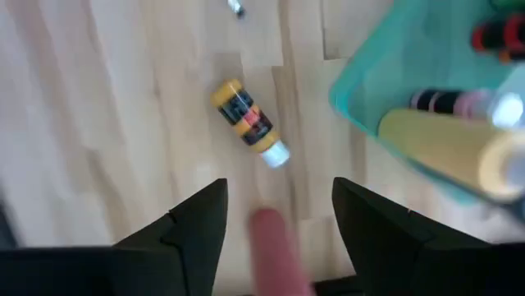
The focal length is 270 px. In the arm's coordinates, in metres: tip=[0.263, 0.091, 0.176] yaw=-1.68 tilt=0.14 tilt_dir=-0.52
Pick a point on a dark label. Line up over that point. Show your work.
Dark label: at (237, 107)
Spot straight below the gripper: (263, 128)
Offset right in the picture ~ -0.024 m
Offset up in the picture ~ 0.021 m
Picture right, in the arm's axes = (cos(yaw), sin(yaw)) = (cos(-1.68), sin(-1.68)) = (-0.109, -0.994)
Picture up, in the arm's axes = (-sin(yaw), cos(yaw)) = (0.994, -0.109)
Move = offset right * picture right + offset up * picture up = -0.024 * (-0.109, -0.994) + 0.021 * (0.994, -0.109) = (0.023, 0.022) m
Goal = tip + move = (0.263, 0.091) + (0.023, 0.022) = (0.286, 0.113) m
Length of the move = sqrt(0.023**2 + 0.022**2) = 0.032 m
Lined up before moving (within 0.02 m)? 0.032 >= 0.02, so no
